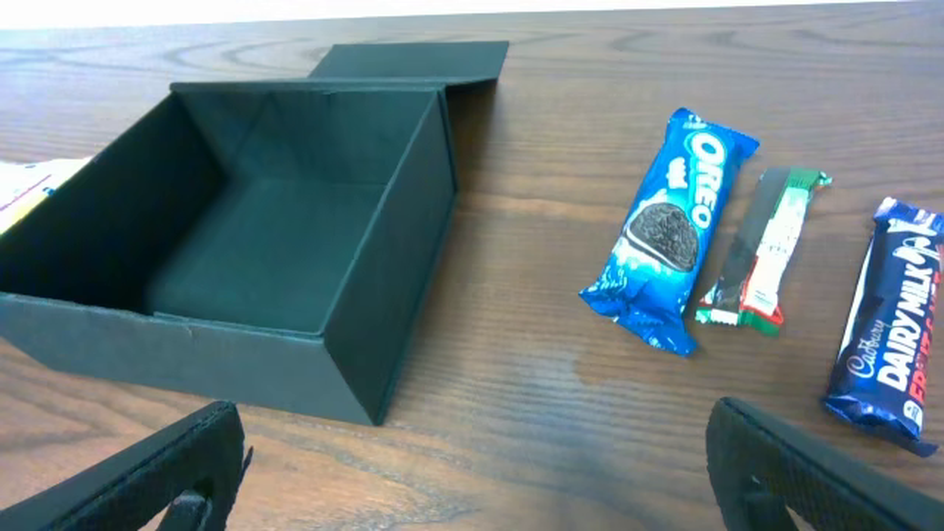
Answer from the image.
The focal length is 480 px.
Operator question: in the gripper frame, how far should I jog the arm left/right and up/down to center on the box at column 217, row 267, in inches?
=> Go 6.6 in to the left and 2.5 in down.
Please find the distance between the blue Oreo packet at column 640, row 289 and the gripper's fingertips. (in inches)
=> Something like 6.1 in.
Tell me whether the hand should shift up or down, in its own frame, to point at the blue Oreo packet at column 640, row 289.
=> Move down.
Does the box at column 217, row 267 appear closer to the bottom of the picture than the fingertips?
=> No.
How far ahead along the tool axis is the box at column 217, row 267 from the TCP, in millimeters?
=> Approx. 215 mm.
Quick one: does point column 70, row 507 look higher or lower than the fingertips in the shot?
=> Point column 70, row 507 is lower in the shot.
